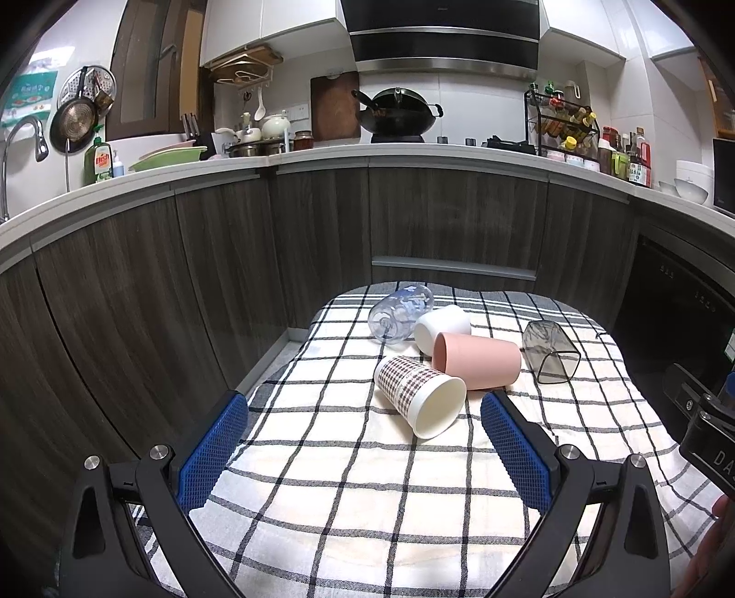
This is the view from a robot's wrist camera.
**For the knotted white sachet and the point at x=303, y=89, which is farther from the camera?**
Not in the image

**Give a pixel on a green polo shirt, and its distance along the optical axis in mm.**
Not found

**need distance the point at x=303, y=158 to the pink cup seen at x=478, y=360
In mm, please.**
843

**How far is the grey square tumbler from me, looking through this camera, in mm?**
310

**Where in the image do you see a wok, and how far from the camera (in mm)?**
x=398, y=113, 841 mm

